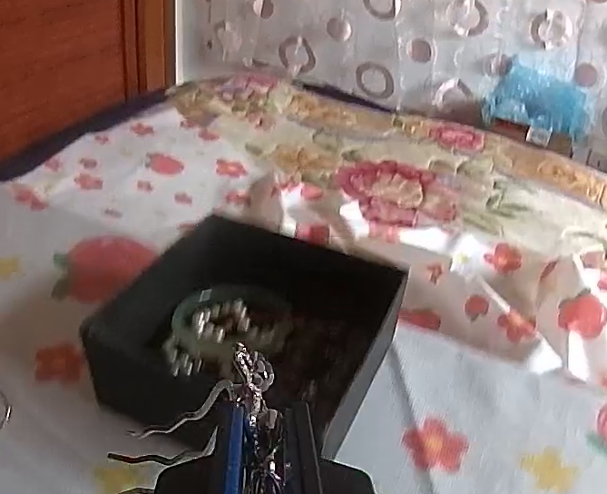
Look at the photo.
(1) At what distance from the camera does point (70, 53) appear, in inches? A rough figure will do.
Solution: 44 in.
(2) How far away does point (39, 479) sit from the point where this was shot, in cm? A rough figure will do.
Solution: 23 cm.
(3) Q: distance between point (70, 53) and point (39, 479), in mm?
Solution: 1116 mm.
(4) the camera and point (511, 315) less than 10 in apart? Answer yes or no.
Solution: No.
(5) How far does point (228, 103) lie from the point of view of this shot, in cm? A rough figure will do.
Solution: 133 cm.
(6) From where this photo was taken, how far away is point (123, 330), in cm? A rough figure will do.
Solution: 28 cm.
